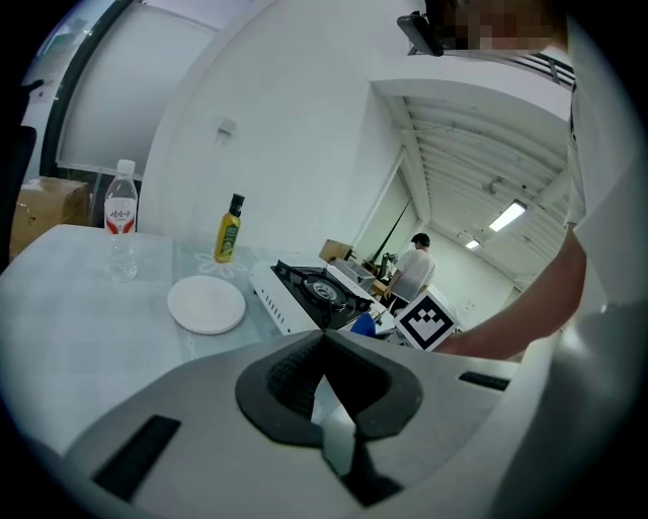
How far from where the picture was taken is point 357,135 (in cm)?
124.7

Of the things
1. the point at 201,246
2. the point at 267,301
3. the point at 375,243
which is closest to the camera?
the point at 267,301

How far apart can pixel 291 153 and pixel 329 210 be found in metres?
0.72

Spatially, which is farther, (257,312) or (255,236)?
(255,236)

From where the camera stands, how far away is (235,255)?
47.9 centimetres

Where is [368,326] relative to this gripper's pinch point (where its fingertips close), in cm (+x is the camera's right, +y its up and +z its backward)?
(8.3, -8.4, -16.5)

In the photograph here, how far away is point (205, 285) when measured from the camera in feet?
0.92

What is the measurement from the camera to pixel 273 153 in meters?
0.91

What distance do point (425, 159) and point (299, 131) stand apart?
2437mm

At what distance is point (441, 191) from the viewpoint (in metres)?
2.69

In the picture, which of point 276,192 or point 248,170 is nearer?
point 248,170

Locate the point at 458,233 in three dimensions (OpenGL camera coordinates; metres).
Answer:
(4.609, 0.773, -4.082)

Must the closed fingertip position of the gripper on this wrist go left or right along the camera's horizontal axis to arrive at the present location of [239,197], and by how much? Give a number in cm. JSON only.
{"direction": "left", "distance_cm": 22.6}

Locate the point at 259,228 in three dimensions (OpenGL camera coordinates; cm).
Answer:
(-49.0, 22.3, -115.1)

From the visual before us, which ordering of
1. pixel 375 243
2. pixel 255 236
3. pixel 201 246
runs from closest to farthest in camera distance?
1. pixel 201 246
2. pixel 255 236
3. pixel 375 243

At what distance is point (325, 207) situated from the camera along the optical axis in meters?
1.51

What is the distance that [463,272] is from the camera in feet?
13.15

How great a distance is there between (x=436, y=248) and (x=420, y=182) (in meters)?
3.03

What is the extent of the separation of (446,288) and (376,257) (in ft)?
10.00

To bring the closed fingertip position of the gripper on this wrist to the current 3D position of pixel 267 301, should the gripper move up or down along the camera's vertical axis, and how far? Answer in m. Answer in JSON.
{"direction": "down", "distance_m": 0.040}

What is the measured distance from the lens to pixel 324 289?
0.40 m

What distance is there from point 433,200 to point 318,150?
149.87 inches

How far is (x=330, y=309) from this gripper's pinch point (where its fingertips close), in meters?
0.20

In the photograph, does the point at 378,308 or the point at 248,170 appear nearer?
the point at 378,308

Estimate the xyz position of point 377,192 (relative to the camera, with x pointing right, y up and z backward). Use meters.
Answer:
(0.797, 0.921, -2.003)

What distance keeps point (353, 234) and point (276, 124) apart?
168.8 centimetres

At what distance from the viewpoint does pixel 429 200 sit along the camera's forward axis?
352.1 cm
